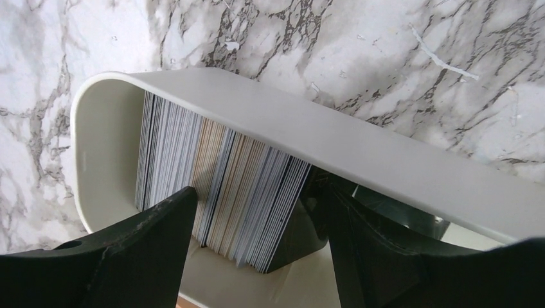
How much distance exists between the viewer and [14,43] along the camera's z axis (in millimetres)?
231

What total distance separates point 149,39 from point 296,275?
0.182 metres

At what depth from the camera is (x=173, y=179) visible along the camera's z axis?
151 mm

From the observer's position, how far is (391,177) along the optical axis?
0.313ft

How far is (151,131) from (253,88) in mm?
59

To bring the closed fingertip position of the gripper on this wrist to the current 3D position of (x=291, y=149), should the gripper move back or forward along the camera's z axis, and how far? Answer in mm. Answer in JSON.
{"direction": "back", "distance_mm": 56}

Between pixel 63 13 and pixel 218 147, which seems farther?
pixel 63 13

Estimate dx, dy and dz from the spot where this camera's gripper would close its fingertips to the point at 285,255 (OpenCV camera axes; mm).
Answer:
(13, 37, 9)

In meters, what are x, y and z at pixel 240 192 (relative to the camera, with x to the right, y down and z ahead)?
(-0.017, 0.018, 0.140)

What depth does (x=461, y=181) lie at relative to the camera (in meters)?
0.113

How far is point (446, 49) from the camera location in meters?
0.136

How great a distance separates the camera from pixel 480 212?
0.091m

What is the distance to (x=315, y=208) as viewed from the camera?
14.8 centimetres

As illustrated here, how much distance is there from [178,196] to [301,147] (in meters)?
0.063

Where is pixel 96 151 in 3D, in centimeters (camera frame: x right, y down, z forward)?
(-9.1, -0.3, 14.0)

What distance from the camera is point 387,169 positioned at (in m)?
0.102

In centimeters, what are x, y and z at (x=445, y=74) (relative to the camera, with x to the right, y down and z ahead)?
(8.6, -4.2, 13.9)

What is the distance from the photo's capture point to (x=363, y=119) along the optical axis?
0.160 meters

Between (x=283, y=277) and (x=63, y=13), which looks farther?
(x=63, y=13)

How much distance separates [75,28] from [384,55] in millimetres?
219

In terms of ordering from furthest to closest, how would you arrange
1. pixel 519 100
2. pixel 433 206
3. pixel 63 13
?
1. pixel 63 13
2. pixel 519 100
3. pixel 433 206

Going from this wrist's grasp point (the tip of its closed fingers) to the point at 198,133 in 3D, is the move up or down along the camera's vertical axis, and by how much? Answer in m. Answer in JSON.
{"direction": "up", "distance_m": 0.031}

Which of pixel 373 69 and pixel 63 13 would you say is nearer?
pixel 373 69

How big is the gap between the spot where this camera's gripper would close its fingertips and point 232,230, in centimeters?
2.7

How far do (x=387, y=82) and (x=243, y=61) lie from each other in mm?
86

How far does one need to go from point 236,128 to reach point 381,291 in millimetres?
67

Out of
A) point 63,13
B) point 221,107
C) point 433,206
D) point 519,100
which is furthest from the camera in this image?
point 63,13
